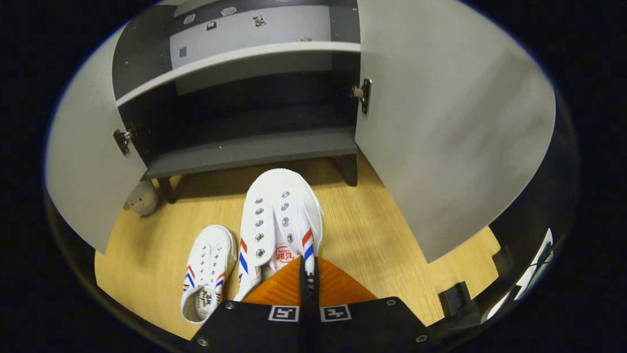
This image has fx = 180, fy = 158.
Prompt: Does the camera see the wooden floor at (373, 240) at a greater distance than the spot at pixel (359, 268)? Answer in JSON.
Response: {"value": true}

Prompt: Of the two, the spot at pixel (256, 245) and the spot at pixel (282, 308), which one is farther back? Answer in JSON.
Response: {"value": "spot at pixel (256, 245)"}

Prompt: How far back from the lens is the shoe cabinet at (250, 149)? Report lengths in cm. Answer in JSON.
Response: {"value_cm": 30.5}

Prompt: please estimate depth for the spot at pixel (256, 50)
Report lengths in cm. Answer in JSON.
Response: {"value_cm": 16.7}

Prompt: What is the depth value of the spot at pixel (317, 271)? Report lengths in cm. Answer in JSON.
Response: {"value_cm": 10.5}

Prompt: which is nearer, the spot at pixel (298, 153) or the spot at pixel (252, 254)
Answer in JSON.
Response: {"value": "spot at pixel (252, 254)"}

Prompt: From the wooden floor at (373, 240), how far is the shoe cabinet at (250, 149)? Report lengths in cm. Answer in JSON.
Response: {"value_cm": 29.5}

